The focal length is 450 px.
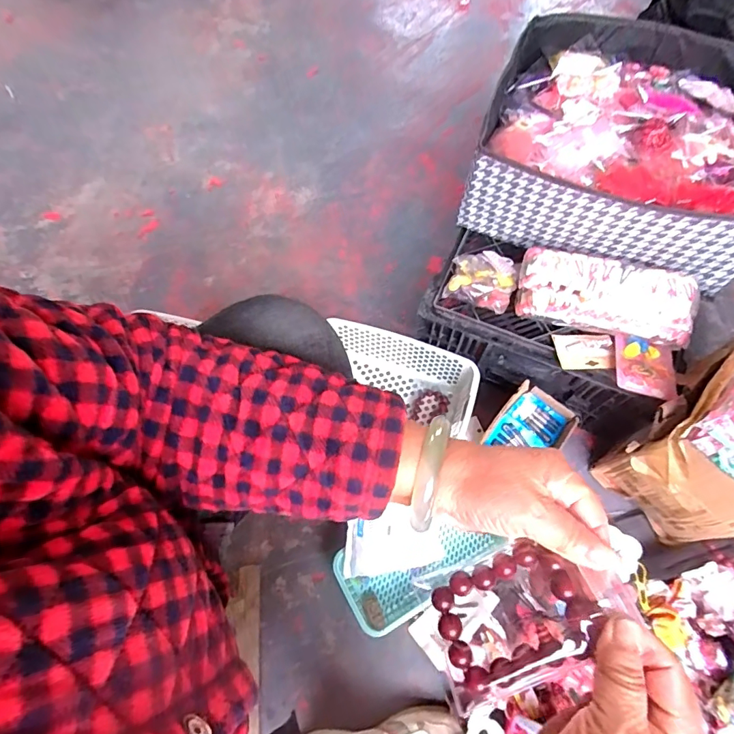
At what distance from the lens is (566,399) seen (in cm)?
75.7

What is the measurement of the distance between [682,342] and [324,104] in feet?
3.241

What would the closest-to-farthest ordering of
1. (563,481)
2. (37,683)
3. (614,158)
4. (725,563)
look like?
(37,683)
(563,481)
(614,158)
(725,563)

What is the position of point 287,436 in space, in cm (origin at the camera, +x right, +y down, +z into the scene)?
(-4.9, 4.3, 27.7)

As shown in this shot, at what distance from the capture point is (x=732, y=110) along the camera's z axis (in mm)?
659

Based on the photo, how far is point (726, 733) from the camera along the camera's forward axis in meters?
0.592

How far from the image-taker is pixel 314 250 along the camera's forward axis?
0.979 meters

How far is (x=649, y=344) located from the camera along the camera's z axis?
645mm

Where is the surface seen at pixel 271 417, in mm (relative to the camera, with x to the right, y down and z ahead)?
(-59, 31, 279)

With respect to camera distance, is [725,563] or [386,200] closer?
[725,563]

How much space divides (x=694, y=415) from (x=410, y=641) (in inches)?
19.77

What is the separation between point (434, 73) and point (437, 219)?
0.538 metres

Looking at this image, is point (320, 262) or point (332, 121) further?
point (332, 121)

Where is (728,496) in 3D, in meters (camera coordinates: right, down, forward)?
(0.426, 0.153, 0.531)

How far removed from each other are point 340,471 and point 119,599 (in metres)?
0.125

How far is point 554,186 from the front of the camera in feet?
1.887

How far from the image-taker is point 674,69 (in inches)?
27.57

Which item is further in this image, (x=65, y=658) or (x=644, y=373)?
(x=644, y=373)

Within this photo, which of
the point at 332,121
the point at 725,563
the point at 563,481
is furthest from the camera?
the point at 332,121

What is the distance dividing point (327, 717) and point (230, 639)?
0.540 metres

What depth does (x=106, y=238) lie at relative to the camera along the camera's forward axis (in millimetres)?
1065

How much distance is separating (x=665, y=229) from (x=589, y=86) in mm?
237

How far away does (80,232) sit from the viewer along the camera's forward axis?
42.48 inches
